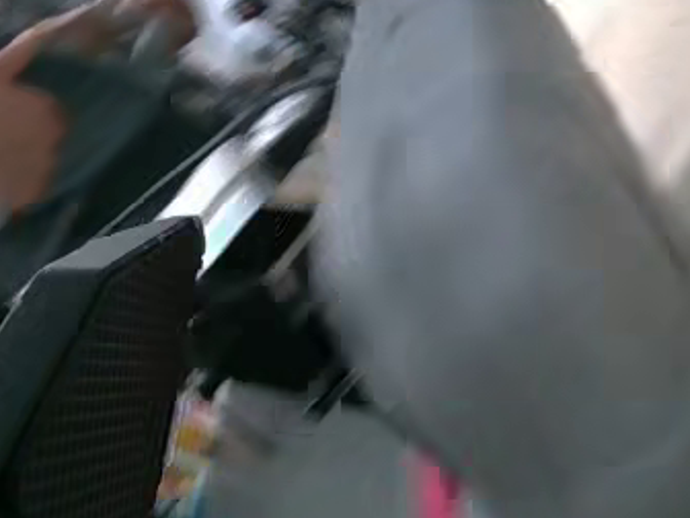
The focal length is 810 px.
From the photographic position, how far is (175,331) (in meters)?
0.097

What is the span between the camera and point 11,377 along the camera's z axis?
0.225 feet

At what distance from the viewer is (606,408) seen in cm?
7.0

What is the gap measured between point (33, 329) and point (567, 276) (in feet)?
0.153

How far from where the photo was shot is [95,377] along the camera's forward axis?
74mm

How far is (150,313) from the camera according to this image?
88mm

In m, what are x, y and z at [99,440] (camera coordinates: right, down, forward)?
(-0.022, 0.016, 0.075)

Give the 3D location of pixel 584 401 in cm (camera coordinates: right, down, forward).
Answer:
(2.1, 1.2, 7.1)

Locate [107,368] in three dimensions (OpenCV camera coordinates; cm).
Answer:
(-2.2, 1.0, 7.7)

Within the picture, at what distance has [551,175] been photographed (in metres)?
0.075

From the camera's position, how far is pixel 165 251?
0.092m

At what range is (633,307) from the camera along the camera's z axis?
0.072 m

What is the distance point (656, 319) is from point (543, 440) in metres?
0.015

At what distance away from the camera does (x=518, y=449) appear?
75 millimetres
